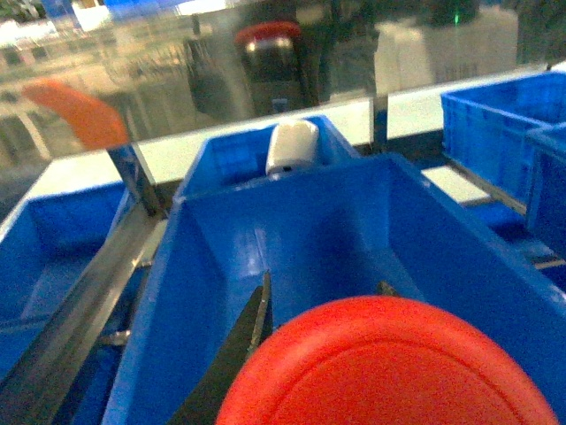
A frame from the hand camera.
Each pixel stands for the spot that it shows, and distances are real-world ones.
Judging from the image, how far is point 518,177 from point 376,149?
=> roughly 36.6cm
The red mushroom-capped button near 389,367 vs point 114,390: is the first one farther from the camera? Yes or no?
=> no
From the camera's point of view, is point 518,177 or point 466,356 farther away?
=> point 518,177
